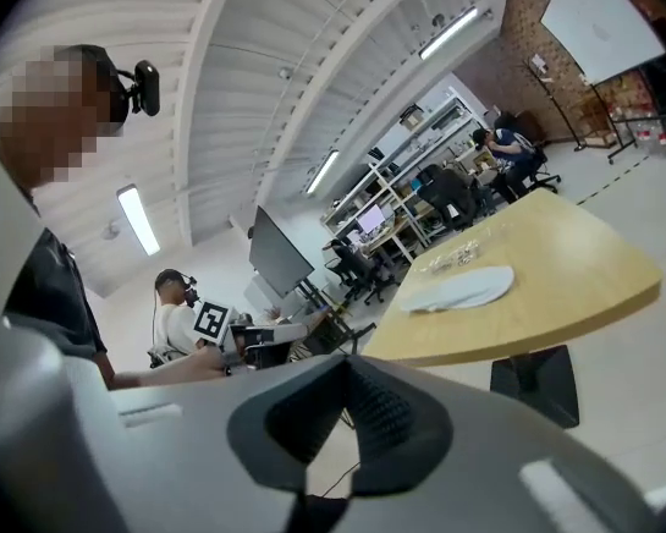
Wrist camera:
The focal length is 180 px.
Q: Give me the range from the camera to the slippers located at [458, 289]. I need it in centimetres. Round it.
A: 35 centimetres
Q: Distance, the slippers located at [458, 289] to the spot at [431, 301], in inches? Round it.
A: 3 inches
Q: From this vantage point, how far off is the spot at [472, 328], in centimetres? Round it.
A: 27 centimetres
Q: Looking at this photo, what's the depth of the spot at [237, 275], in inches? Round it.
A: 120 inches
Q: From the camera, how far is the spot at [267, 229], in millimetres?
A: 1552 millimetres
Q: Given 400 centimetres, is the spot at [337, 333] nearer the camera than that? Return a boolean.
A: True
